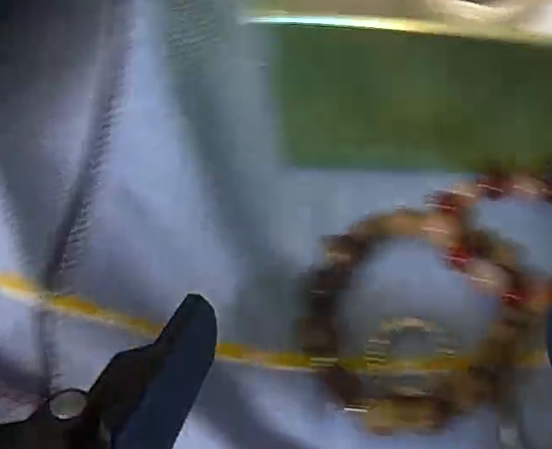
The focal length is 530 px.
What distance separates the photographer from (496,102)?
105 millimetres

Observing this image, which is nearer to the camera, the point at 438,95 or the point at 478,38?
the point at 478,38

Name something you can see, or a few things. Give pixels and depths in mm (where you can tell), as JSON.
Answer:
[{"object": "brown bead bracelet", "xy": [328, 294]}, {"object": "box", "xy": [549, 115], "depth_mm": 107}]

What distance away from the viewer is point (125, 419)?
0.076m

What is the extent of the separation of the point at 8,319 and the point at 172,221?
0.185 feet

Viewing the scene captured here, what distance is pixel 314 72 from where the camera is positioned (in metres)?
0.101

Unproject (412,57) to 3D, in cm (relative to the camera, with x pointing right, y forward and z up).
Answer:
(2.5, 9.2, 3.1)

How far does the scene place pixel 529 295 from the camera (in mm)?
136

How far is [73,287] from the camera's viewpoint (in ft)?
0.450

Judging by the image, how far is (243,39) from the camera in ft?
0.535

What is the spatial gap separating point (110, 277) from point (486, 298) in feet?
0.346

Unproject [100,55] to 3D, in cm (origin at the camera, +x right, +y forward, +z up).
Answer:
(-6.2, 16.6, 5.5)

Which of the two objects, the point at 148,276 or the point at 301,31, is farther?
the point at 148,276

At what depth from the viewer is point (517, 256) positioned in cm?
14.1

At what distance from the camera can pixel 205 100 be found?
15.6cm

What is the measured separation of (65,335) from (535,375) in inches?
5.07

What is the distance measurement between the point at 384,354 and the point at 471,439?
34 mm

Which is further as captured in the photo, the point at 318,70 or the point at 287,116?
the point at 287,116
